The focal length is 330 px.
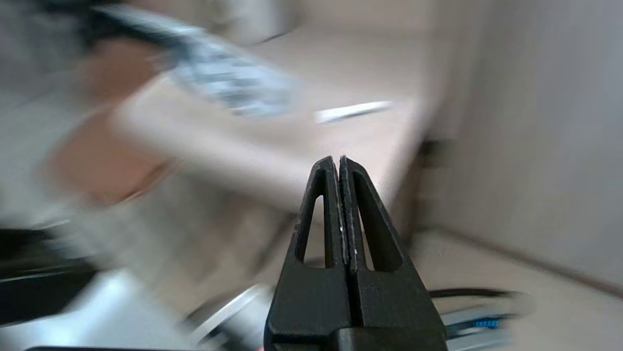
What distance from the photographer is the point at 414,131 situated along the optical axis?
1.479 ft

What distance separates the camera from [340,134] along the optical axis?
439mm

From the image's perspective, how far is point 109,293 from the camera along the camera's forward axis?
20.37 inches

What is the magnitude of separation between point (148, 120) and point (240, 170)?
9.15 inches

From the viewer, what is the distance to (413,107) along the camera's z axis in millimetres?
446

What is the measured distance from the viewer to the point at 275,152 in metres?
0.44

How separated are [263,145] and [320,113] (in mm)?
95

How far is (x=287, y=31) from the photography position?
2.157ft

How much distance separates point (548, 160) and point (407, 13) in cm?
48.9

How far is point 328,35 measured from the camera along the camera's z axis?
62.5cm

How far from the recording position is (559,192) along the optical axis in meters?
0.79

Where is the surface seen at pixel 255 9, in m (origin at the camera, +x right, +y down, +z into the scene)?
(-0.098, -0.290, 0.574)

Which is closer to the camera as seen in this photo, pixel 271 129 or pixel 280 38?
pixel 271 129

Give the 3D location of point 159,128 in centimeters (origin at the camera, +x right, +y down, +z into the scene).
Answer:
(-24.7, -7.6, 53.1)

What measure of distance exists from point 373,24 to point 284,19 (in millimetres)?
178

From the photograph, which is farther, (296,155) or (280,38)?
(280,38)

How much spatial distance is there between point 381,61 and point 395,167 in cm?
21.2

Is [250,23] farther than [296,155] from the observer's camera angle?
Yes

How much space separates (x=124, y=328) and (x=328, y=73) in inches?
19.82

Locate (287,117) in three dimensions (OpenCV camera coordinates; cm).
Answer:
(-3.6, -8.4, 48.4)

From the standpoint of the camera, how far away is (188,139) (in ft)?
1.63
